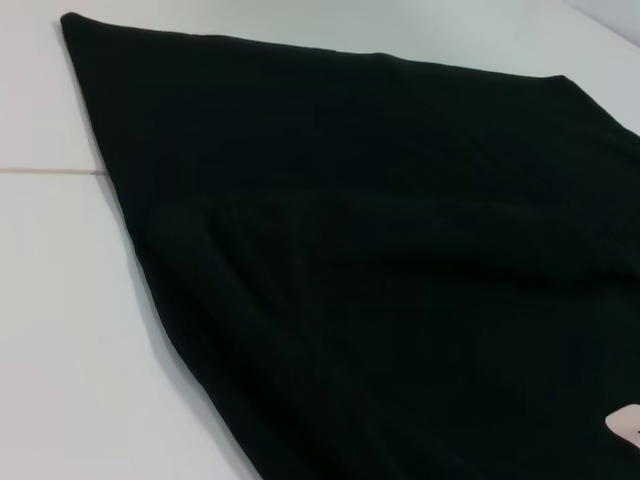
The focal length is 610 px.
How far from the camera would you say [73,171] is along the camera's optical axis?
0.31m

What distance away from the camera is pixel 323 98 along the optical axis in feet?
1.50

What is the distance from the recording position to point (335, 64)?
51.9cm

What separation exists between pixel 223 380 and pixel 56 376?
0.193ft

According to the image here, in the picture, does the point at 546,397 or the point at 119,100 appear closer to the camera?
the point at 546,397

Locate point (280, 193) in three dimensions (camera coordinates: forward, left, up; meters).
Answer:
(0.342, 0.018, 0.028)

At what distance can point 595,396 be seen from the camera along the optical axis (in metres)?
0.29

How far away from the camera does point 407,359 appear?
10.60 inches

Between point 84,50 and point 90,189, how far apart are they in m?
0.15

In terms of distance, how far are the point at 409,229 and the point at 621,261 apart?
151 millimetres

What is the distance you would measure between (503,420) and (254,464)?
11.1cm

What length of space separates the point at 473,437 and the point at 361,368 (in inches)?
2.03

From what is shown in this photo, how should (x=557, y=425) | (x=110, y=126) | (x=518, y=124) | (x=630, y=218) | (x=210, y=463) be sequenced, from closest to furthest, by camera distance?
1. (x=210, y=463)
2. (x=557, y=425)
3. (x=110, y=126)
4. (x=630, y=218)
5. (x=518, y=124)

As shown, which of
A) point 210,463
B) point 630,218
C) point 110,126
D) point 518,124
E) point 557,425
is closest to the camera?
point 210,463

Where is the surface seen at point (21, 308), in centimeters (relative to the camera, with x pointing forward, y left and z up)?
(23.6, 11.2, -2.5)

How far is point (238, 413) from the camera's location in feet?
0.73

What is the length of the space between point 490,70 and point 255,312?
480 mm

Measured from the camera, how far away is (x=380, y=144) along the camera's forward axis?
0.43m

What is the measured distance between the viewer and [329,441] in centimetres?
22.2

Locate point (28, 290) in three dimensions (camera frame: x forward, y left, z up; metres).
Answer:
(0.243, 0.113, -0.019)

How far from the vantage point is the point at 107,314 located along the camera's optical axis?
244 millimetres

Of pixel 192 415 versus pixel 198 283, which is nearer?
pixel 192 415
